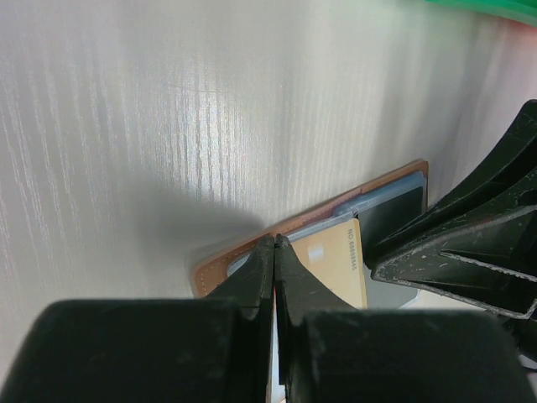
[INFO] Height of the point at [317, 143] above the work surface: 0 mm
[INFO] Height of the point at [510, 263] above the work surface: 64 mm
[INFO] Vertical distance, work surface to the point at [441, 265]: 42 mm
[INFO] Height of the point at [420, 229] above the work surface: 27 mm
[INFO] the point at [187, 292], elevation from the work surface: 0 mm
